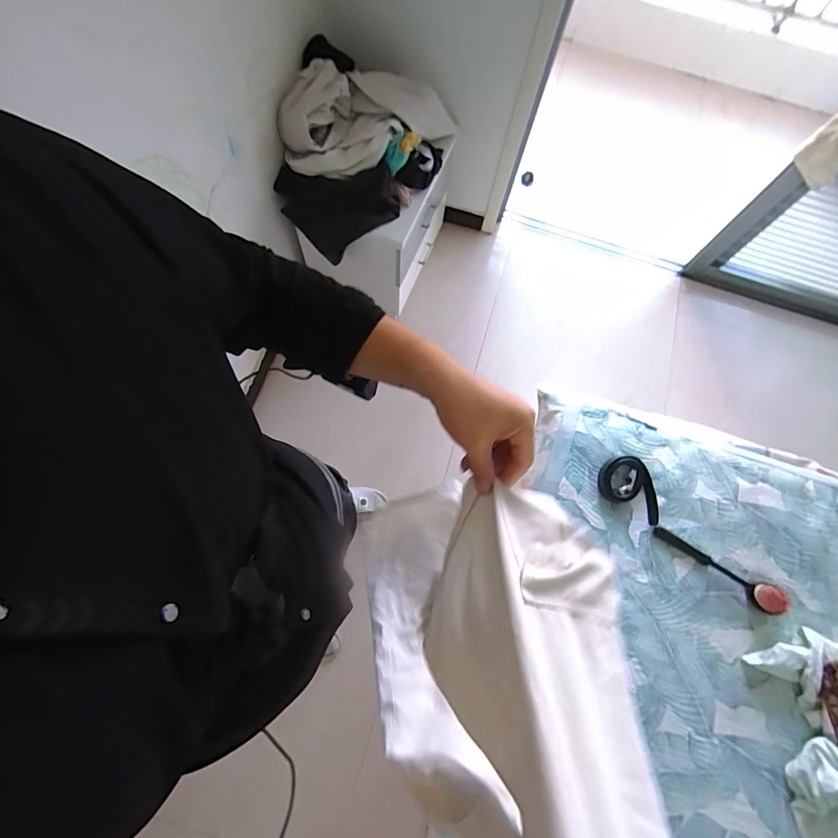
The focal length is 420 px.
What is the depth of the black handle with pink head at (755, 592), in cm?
106.7
